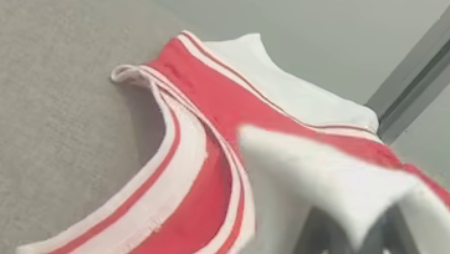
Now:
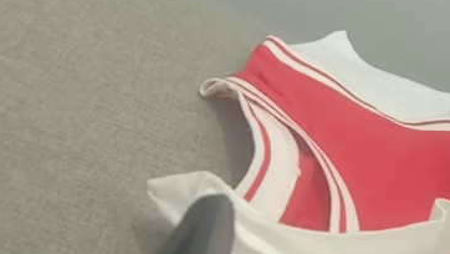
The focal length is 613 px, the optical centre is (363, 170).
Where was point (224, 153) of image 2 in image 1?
[131, 136]
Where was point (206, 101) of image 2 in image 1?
[117, 86]
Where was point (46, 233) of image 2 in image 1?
out of view
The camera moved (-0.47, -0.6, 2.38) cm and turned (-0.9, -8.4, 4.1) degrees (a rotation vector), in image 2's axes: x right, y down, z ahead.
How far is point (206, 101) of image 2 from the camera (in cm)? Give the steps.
Match in image 1: (117, 86)
Lens distortion: small
With the camera's turn undone = (117, 86) rotated by (0.9, 8.4, -4.1) degrees = (210, 94)
Disparity in y = 94 - 101 = -7 px, too small to triangulate
Depth by eye: about 28.4 cm
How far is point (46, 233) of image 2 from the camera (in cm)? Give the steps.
Match in image 1: out of view, so can't triangulate
Depth by eye: about 19.0 cm
